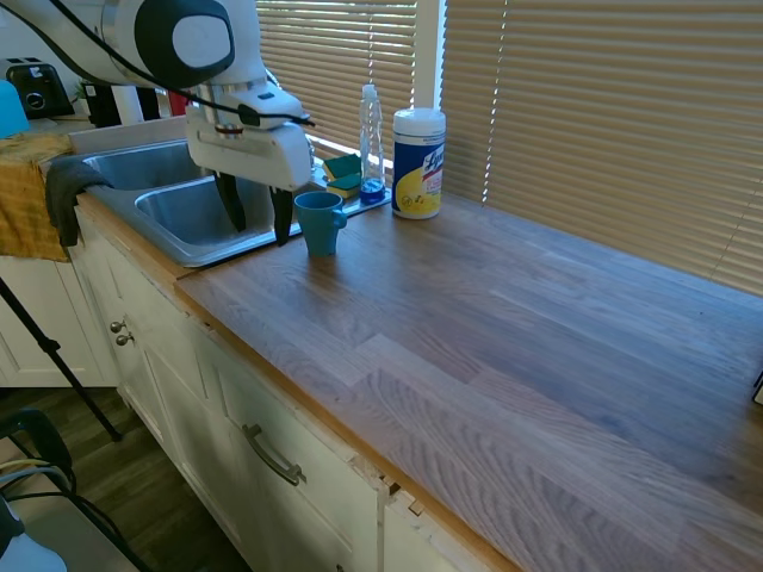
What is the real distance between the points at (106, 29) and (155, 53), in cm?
5.6
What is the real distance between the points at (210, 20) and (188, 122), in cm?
19.7
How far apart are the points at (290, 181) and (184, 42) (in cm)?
18.2
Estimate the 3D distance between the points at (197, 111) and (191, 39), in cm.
19.0
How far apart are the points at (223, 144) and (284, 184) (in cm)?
11.0
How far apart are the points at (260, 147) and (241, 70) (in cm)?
8.7
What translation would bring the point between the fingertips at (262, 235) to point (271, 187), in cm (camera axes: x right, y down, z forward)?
3.1, -5.3, -8.0
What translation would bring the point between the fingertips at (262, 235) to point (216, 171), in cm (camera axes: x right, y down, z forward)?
-5.7, -8.7, -3.2
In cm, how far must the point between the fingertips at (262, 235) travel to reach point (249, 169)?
11.3
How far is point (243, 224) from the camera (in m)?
0.710
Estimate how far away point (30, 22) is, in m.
0.454
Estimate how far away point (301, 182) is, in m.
0.581
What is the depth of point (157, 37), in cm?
43.1
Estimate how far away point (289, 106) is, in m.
0.551
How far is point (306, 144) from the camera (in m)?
0.576
